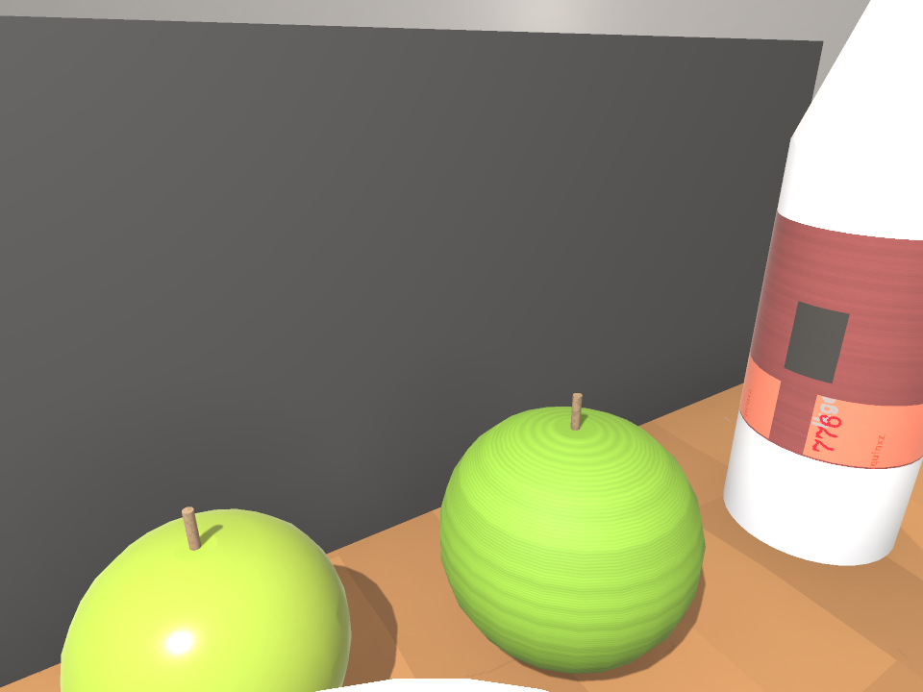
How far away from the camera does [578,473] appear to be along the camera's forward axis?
159 millimetres

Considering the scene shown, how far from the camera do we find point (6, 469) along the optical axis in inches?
6.38

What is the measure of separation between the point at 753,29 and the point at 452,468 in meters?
2.56

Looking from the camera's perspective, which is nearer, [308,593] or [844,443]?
[308,593]

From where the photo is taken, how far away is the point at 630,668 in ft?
0.60

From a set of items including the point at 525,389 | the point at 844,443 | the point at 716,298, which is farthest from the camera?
the point at 716,298

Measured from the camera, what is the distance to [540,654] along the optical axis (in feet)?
0.53

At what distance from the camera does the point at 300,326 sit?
194mm

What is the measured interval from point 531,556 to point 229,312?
0.346 ft

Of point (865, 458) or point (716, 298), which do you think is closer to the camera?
point (865, 458)

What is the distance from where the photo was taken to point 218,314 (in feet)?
0.59

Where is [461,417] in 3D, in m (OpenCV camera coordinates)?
(0.000, 0.027, 0.243)

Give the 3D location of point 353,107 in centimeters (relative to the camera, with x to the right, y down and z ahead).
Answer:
(-3.1, -6.8, 18.0)

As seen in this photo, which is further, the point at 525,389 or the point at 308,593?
the point at 525,389

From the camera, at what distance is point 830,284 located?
0.630 ft

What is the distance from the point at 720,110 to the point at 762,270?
9.5cm

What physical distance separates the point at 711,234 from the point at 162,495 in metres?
0.25

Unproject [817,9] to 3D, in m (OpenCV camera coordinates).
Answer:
(1.242, -1.175, 2.224)

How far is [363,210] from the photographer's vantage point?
0.19 meters

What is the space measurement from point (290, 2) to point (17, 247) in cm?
264.8

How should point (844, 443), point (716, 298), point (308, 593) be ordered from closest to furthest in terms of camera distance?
1. point (308, 593)
2. point (844, 443)
3. point (716, 298)

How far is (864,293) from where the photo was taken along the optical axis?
18.7 cm

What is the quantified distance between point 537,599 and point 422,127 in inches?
5.40
